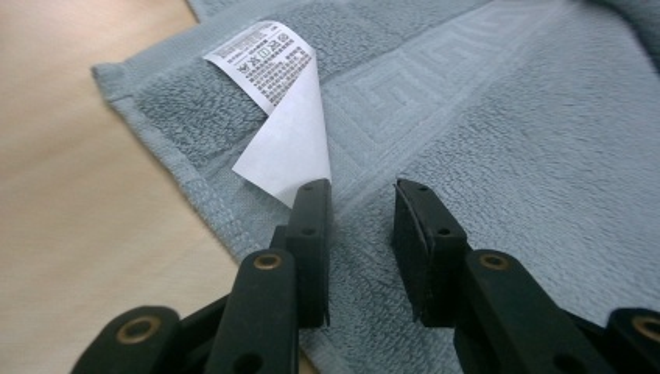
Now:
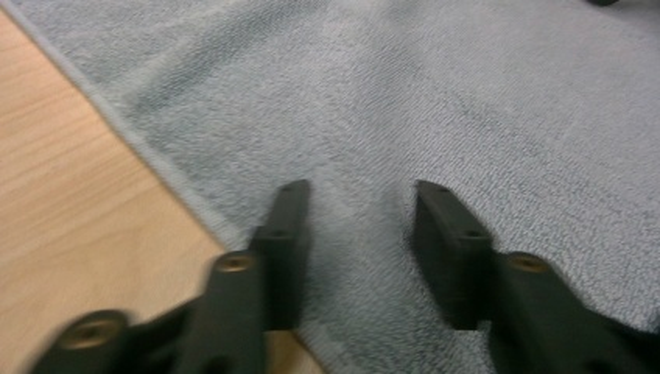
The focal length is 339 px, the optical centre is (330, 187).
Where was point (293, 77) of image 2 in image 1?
out of view
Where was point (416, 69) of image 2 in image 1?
out of view
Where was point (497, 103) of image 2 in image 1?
out of view
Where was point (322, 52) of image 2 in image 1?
out of view
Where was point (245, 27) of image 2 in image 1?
out of view
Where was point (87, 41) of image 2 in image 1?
out of view
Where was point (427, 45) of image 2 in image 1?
out of view
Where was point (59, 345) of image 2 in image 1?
on the gripper
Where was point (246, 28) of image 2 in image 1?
out of view
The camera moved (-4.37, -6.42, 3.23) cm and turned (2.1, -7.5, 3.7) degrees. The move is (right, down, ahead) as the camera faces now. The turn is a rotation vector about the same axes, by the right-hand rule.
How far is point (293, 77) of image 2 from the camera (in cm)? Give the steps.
In image 1: out of view, so can't triangulate
Depth ≈ 14.3 cm
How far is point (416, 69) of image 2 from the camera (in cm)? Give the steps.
In image 1: out of view, so can't triangulate
Depth ≈ 16.1 cm
